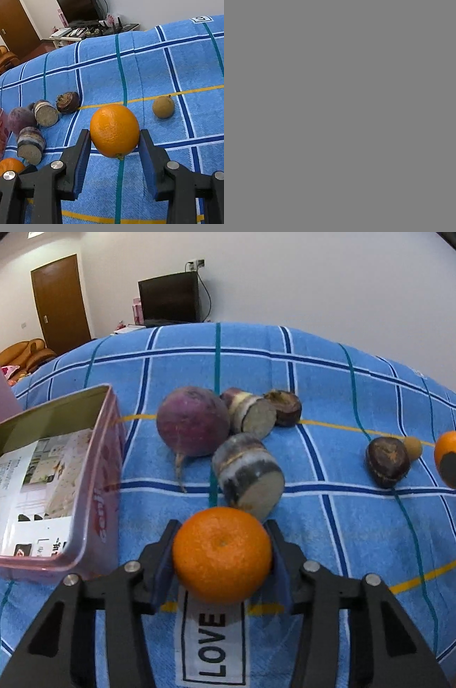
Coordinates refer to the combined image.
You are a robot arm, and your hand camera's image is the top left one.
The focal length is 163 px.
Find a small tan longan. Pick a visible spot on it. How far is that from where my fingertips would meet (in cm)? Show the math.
Where the fingertips would meet: pixel (115, 137), depth ~ 12.9 cm
Small tan longan: pixel (163, 107), depth ~ 18.5 cm
Forward = object depth - fingertip depth = 18.5 - 12.9 = 5.6 cm
Right of the fingertips ~ 5.7 cm
Down from the fingertips ~ -1.9 cm
Straight-line distance = sqrt(forward**2 + right**2 + down**2) = sqrt(5.6**2 + 5.7**2 + (-1.9)**2) = 8.2 cm
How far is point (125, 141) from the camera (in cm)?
10.5
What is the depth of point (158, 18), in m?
1.267
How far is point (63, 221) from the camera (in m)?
0.126
